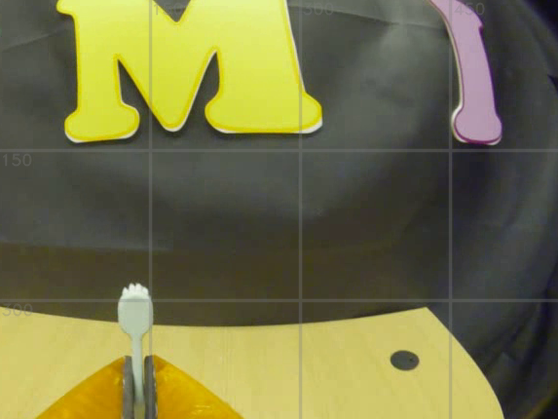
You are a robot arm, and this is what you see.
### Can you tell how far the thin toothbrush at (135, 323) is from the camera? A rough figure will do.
~114 mm

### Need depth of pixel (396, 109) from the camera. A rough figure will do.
~396 mm

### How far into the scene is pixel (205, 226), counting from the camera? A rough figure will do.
~404 mm

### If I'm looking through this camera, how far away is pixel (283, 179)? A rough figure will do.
~404 mm

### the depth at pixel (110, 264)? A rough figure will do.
~396 mm

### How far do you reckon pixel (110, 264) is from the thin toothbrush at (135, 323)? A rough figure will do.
~337 mm

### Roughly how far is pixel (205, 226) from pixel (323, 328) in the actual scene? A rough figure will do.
~292 mm

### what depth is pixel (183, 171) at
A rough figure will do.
~382 mm

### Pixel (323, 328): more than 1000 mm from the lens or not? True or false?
false

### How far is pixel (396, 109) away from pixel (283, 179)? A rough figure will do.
~204 mm

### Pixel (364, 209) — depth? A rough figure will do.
~434 mm

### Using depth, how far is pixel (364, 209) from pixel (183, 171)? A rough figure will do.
~256 mm

